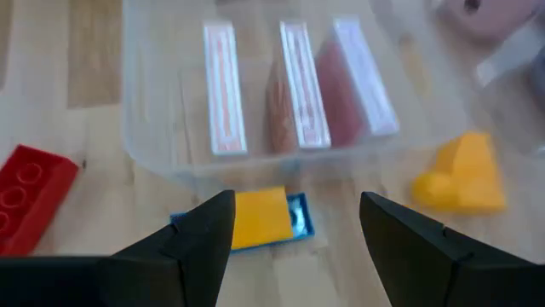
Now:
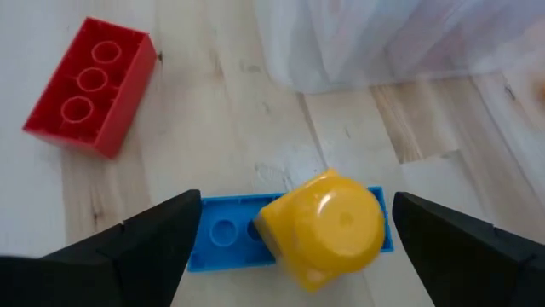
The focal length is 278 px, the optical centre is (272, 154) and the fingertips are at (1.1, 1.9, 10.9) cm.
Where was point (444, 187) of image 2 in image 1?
[308, 280]
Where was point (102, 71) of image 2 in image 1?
[23, 189]
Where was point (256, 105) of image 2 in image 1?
[158, 206]
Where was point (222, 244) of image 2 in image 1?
out of view
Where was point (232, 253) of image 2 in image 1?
out of view
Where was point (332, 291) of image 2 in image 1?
out of view
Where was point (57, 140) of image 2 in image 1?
out of view
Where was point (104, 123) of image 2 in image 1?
[16, 233]
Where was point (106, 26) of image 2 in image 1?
[34, 152]
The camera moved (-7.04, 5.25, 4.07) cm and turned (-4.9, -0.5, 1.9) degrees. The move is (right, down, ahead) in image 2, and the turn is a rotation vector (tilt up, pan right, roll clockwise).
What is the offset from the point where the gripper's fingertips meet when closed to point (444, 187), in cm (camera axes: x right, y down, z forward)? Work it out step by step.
Same point in image 1: (308, 280)
Lens distortion: small
Corrected for the turn = (308, 280) rotated by (4.9, 0.5, -1.9) degrees = (313, 251)
Parallax in x = 313 - 444 = -131 px
Pixels from centre = 313 - 272 = 41 px
Depth = (focal length * move right - pixels from centre * move ahead) / parallax = (278 * (-7.04) - 41 * 4.07) / (-131) = (-1957.12 - 166.87) / (-131) = -2123.99 / (-131) = 16.2 cm
Right of the camera = (x - centre x) * depth / focal length = (444 - 272) * 16.2 / 278 = 10.0 cm
Down from the camera = (y - centre y) * depth / focal length = (187 - 154) * 16.2 / 278 = 1.9 cm
Offset = (right, down, depth) - fingertips = (10.0, 1.9, 16.2) - (1.1, 1.9, 10.9) = (8.9, 0.0, 5.3) cm
Is that point where the fingertips would close? no
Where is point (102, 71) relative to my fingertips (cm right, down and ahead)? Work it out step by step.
Same point in image 1: (23, 189)
Lens distortion: small
Corrected for the turn = (23, 189) rotated by (4.9, 0.5, -1.9) degrees = (30, 173)
Parallax in y = 173 - 71 = 102 px
Pixels from centre = 173 - 154 = 19 px
Depth = (focal length * move down - pixels from centre * move ahead) / parallax = (278 * 5.25 - 19 * 4.07) / 102 = (1459.5 - 77.33) / 102 = 1382.17 / 102 = 13.6 cm
Right of the camera = (x - centre x) * depth / focal length = (102 - 272) * 13.6 / 278 = -8.3 cm
Down from the camera = (y - centre y) * depth / focal length = (71 - 154) * 13.6 / 278 = -4.1 cm
Offset = (right, down, depth) - fingertips = (-8.3, -4.1, 13.6) - (1.1, 1.9, 10.9) = (-9.4, -6.0, 2.7) cm
Is that point where the fingertips would close? no
